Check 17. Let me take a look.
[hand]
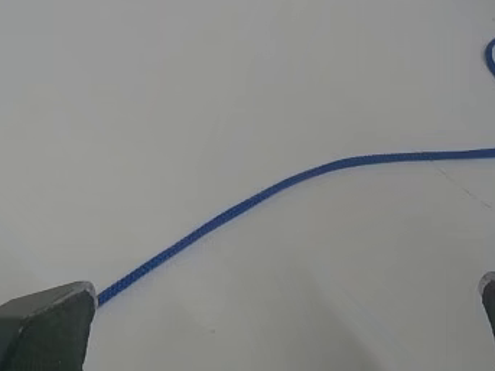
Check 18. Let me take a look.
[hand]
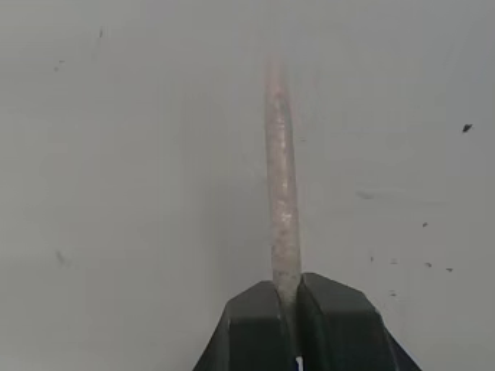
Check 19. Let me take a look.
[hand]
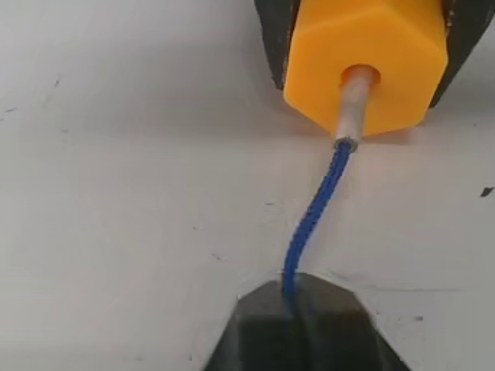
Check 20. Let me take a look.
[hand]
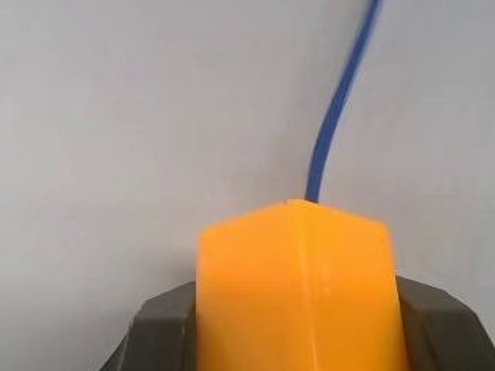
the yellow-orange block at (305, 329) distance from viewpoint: 7.1 centimeters
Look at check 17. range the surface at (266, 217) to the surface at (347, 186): 3.0 centimeters
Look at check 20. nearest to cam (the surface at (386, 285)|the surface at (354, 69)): The surface at (386, 285)
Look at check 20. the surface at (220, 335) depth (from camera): 7.6 centimeters
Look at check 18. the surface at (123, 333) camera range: 11.6 centimeters
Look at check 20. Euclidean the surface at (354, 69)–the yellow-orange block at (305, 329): 7.2 centimeters
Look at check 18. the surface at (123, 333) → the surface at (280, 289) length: 4.1 centimeters
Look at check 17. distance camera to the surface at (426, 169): 19.1 centimeters
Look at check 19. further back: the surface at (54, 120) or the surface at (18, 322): The surface at (54, 120)
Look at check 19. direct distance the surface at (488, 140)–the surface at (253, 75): 5.4 centimeters
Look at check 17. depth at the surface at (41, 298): 9.1 centimeters
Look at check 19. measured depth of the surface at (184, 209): 11.4 centimeters
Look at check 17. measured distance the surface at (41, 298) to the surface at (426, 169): 13.9 centimeters
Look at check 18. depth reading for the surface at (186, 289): 12.0 centimeters
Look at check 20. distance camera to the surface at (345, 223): 8.4 centimeters
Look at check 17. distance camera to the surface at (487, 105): 21.8 centimeters
